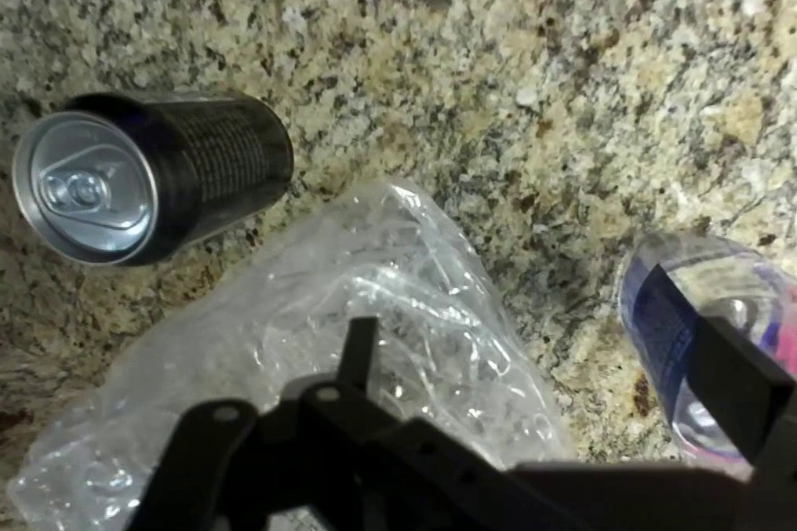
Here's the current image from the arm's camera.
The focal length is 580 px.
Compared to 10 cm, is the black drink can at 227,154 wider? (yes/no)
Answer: no
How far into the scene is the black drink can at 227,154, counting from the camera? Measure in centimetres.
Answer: 23.6 cm from the camera.
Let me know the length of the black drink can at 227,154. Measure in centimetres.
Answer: around 12.2 cm
